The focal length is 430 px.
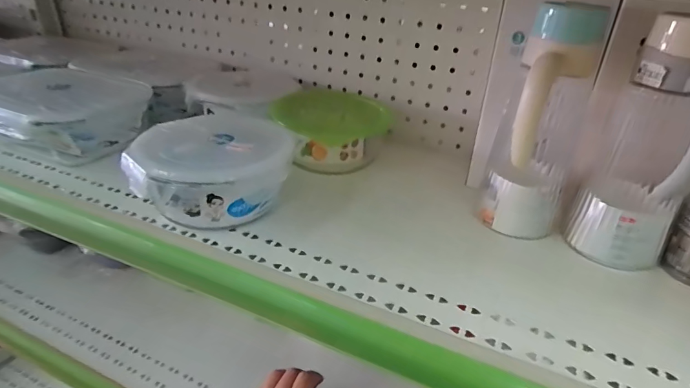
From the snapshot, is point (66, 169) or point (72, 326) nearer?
point (66, 169)

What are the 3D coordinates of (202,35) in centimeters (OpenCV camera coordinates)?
(-22.2, -24.8, 67.1)

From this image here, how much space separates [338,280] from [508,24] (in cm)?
29.4

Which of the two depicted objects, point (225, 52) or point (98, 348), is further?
point (225, 52)

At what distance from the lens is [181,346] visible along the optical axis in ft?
1.96

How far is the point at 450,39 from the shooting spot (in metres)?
0.53

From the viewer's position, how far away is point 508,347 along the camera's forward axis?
29.6 cm

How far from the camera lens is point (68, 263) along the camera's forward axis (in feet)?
2.40

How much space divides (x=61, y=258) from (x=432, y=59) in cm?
69.1

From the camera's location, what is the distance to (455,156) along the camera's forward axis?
1.839ft

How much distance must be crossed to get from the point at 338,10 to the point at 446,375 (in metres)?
0.47

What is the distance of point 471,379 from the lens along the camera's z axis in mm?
281

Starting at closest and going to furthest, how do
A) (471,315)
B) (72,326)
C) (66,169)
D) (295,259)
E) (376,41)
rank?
1. (471,315)
2. (295,259)
3. (66,169)
4. (376,41)
5. (72,326)

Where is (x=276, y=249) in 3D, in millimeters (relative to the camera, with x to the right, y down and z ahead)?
(-60, 49, 378)

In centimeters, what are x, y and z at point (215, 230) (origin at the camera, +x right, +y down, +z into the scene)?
(-11.7, 3.3, 38.8)

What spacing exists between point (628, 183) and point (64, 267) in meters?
0.81

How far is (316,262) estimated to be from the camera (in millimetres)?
367

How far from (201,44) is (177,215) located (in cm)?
38.2

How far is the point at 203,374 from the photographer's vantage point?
0.57 m

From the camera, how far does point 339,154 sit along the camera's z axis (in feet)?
1.69

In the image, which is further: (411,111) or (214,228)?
(411,111)

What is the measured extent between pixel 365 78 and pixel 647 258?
393mm

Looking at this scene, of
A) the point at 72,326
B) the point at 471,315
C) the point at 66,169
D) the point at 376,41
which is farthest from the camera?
the point at 72,326
